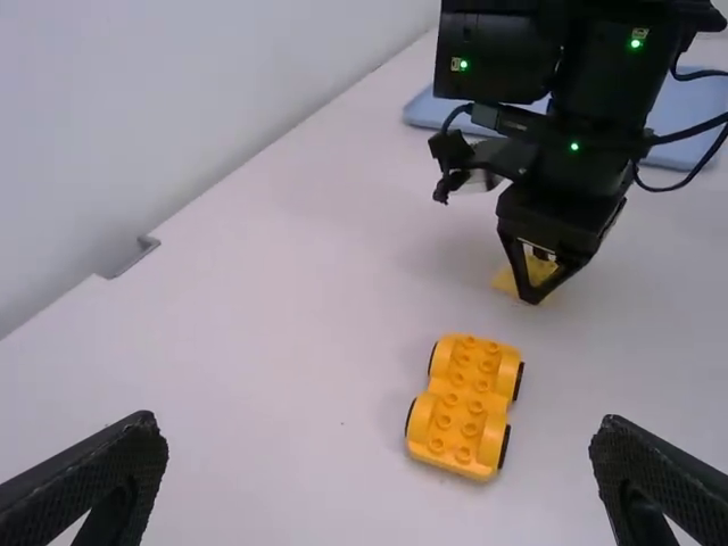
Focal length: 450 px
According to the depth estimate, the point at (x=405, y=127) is 61 centimeters from the camera.
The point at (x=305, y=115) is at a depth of 68 centimeters.
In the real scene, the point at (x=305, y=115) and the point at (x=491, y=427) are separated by 57 centimeters, point to point.
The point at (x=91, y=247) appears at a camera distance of 46 centimeters.
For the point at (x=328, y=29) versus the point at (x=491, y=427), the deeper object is the point at (x=328, y=29).
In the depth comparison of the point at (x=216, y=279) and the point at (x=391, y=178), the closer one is the point at (x=216, y=279).
